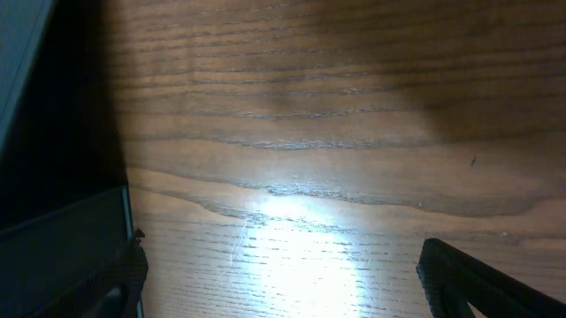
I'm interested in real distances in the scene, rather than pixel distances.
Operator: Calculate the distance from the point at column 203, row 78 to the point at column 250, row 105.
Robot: 1.3 inches.
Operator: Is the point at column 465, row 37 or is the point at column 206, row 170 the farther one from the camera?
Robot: The point at column 206, row 170.
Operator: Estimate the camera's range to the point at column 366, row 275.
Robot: 6.4 inches.
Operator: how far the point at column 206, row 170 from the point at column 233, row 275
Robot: 2.8 inches.
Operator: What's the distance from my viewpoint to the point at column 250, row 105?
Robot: 6.2 inches.
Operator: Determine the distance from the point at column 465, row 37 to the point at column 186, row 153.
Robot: 6.2 inches.
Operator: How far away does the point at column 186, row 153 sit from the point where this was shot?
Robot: 6.9 inches.
